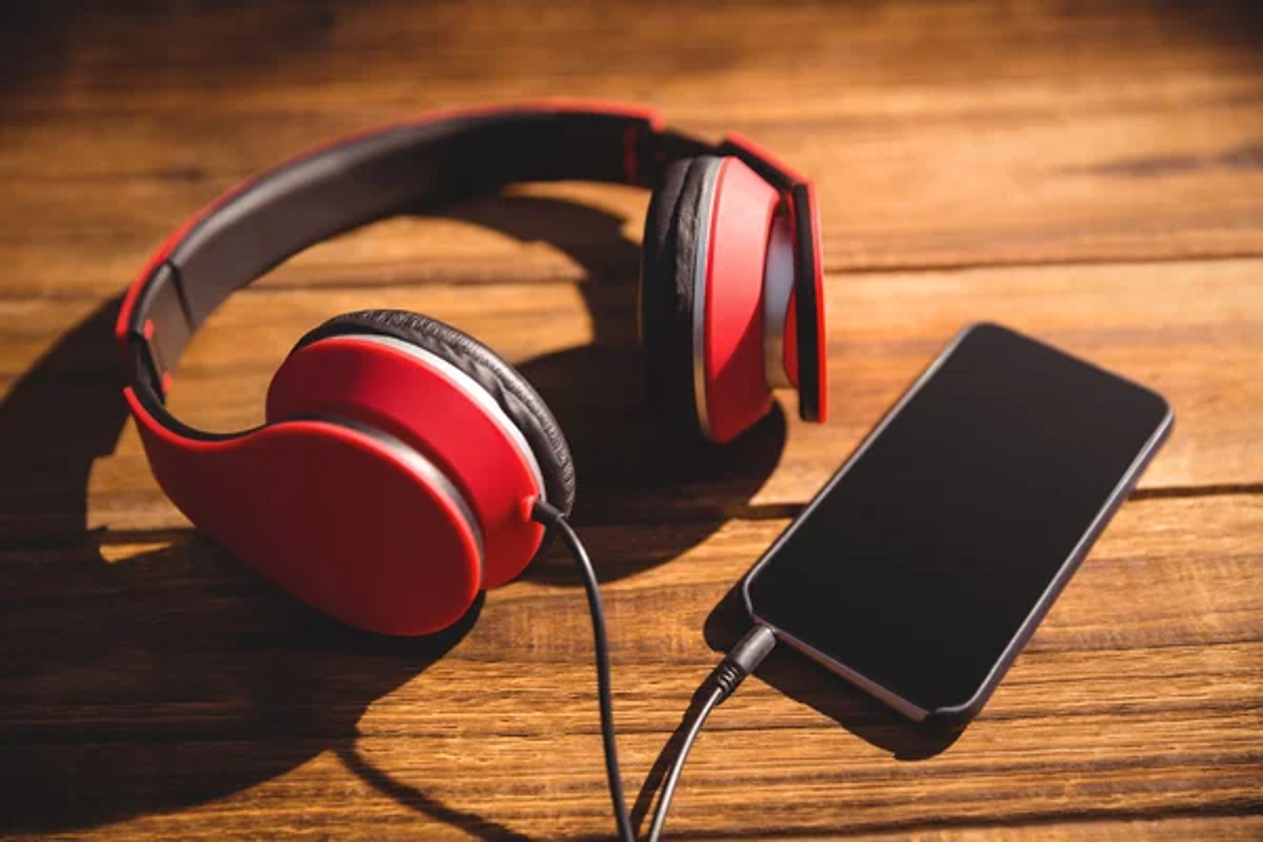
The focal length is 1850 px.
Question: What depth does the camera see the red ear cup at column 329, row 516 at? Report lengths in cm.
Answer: The depth is 41.2 cm.

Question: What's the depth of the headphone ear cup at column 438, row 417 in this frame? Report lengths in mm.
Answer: The headphone ear cup at column 438, row 417 sits about 403 mm away.

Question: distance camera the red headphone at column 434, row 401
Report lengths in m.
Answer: Approximately 0.404 m.

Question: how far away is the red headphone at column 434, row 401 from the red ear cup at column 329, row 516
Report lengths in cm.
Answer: They're about 3.6 cm apart.

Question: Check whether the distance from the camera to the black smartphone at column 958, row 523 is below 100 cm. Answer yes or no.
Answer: yes

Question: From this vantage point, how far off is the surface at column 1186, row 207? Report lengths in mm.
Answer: Close to 563 mm.

